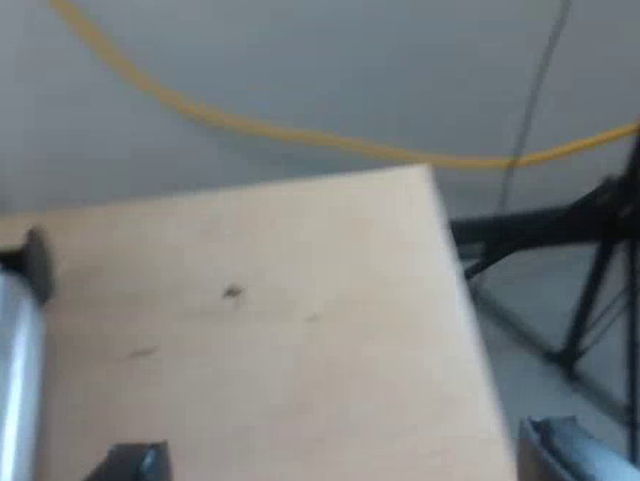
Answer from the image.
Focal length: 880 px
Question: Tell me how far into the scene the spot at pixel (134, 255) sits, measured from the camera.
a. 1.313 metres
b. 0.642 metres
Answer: b. 0.642 metres

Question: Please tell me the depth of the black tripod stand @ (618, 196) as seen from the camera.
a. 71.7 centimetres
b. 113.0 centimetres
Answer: b. 113.0 centimetres

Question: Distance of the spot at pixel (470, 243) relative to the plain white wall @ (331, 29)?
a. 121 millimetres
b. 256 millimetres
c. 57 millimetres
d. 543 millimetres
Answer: d. 543 millimetres

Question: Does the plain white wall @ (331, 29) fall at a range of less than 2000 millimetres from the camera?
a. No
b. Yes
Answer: b. Yes

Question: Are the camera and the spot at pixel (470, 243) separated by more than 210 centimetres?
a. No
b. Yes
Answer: a. No

